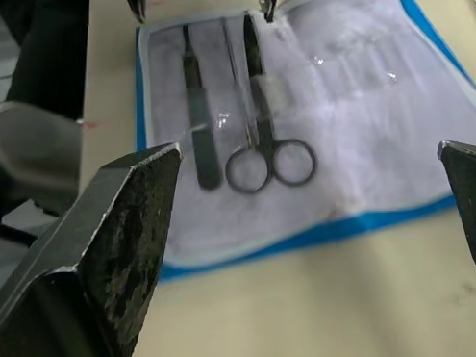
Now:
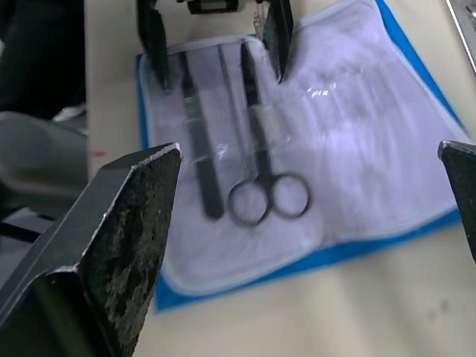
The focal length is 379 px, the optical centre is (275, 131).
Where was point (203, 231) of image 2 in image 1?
[199, 201]
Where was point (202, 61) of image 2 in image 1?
[204, 33]
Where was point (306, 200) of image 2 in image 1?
[310, 168]
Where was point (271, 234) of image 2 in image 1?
[272, 202]
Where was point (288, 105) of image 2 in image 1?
[293, 75]
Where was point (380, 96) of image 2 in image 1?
[393, 63]
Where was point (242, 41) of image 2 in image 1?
[246, 14]
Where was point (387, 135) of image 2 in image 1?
[401, 101]
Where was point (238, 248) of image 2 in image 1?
[234, 219]
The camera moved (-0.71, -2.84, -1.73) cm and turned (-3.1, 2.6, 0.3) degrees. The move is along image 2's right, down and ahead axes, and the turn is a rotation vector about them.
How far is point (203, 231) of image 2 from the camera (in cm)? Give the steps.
Same point in image 1: (199, 201)
Lens distortion: small
Without the rotation = (199, 201) rotated by (3.1, -2.6, -0.3) degrees = (182, 181)
Disparity in y = 181 − 231 = -50 px
Pixels from centre = 181 − 131 = 50 px
Depth = (focal length × move down − pixels from centre × move ahead) ÷ disparity = (379 × (-2.84) − 50 × (-1.73)) ÷ (-50) = (-1076.36 − (-86.5)) ÷ (-50) = -989.86 ÷ (-50) = 19.8 cm
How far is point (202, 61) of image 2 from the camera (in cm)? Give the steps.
Same point in image 1: (204, 33)
Lens distortion: small
Without the rotation = (204, 33) rotated by (3.1, -2.6, -0.3) degrees = (184, 10)
Disparity in y = 10 − 61 = -51 px
Pixels from centre = 10 − 131 = -121 px
Depth = (focal length × move down − pixels from centre × move ahead) ÷ disparity = (379 × (-2.84) − (-121) × (-1.73)) ÷ (-51) = (-1076.36 − 209.33) ÷ (-51) = -1285.69 ÷ (-51) = 25.2 cm
